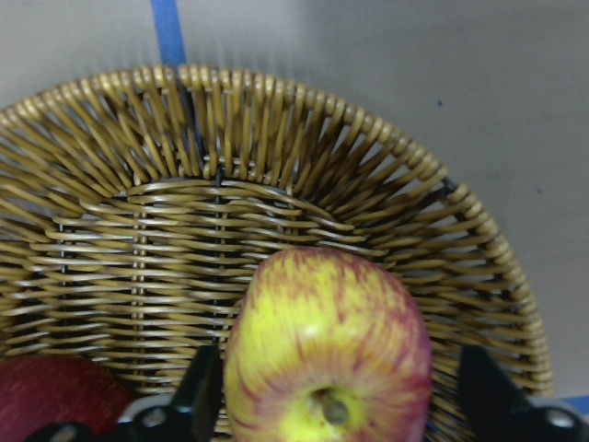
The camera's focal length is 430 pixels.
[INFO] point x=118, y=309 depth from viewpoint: 0.18 meters
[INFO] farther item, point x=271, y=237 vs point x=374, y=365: point x=271, y=237
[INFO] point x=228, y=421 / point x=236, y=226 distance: 0.09 meters
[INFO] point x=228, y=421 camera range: 0.10 meters
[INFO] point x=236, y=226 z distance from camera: 0.17 meters
